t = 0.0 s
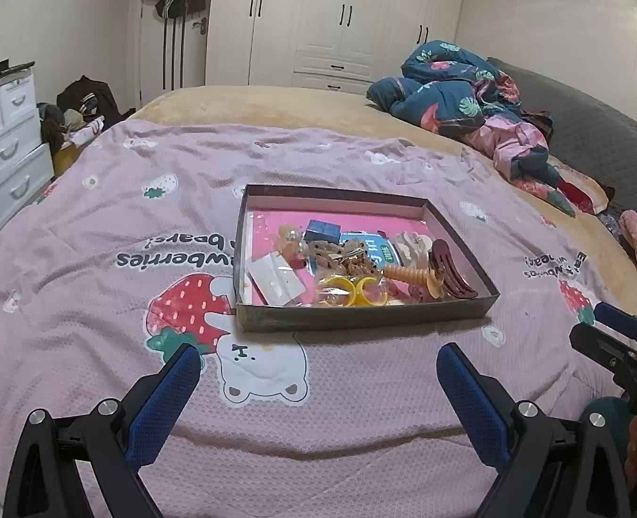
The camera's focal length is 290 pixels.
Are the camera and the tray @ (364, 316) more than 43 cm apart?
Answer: no
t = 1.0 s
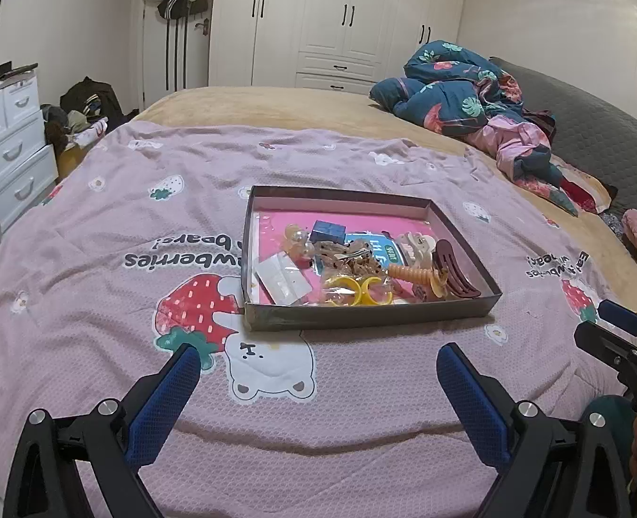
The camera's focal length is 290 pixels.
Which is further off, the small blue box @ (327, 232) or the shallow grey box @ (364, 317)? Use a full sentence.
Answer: Of the small blue box @ (327, 232) and the shallow grey box @ (364, 317), the more remote from the camera is the small blue box.
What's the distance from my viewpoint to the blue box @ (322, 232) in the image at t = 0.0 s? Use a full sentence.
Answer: Relative to the camera, the blue box @ (322, 232) in the image at t = 0.0 s sits at a depth of 35.8 cm.
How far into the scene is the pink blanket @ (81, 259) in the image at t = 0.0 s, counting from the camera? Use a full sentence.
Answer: From where the picture was taken, the pink blanket @ (81, 259) in the image at t = 0.0 s is about 27.5 cm away.
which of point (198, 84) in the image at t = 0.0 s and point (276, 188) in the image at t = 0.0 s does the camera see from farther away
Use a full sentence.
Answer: Between point (198, 84) in the image at t = 0.0 s and point (276, 188) in the image at t = 0.0 s, the more distant from the lens is point (198, 84) in the image at t = 0.0 s.
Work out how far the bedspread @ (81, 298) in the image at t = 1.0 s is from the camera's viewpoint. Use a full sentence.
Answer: The bedspread @ (81, 298) in the image at t = 1.0 s is at a depth of 24.4 cm.
